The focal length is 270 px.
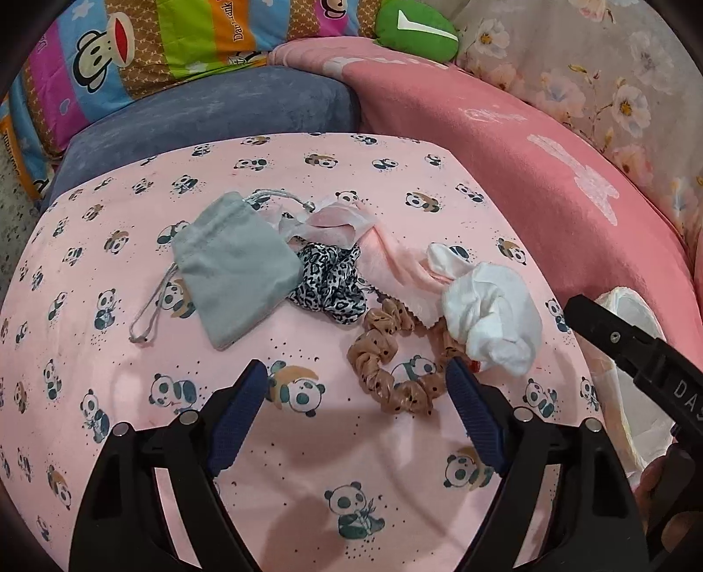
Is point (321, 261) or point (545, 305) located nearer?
point (321, 261)

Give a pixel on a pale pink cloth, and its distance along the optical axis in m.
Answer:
(391,260), 0.195 m

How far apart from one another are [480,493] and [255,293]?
186mm

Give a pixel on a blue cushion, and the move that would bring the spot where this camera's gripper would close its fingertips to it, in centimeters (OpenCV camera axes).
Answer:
(211,115), offset (-26.8, -35.2, 23.7)

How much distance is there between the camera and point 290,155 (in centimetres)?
26.5

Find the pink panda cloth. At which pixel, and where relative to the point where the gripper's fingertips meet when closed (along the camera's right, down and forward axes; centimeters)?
(132, 273), offset (-17.9, -4.7, 2.9)

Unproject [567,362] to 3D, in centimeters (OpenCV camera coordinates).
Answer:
(17.7, 6.3, 17.2)

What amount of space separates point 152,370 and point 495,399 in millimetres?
182

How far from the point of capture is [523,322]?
13.9 cm

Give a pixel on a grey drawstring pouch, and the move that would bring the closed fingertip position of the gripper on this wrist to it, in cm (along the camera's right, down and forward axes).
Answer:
(233,269), offset (-8.0, -4.7, 3.2)

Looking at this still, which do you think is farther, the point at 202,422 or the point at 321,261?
the point at 321,261

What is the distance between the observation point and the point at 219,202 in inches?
6.76

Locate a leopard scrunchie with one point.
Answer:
[330,282]

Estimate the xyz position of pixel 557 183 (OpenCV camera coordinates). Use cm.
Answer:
(28.8, -15.1, 29.0)

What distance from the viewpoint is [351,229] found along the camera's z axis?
0.183 meters

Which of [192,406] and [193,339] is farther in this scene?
[193,339]

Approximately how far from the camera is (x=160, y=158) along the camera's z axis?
0.252 metres

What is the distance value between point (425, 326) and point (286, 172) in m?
0.196

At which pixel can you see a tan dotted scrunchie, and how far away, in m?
(391, 365), 0.156 m

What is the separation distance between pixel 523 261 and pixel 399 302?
147 mm

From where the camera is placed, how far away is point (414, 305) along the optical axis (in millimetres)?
178

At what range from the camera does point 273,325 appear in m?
0.159

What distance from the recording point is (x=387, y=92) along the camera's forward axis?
437mm
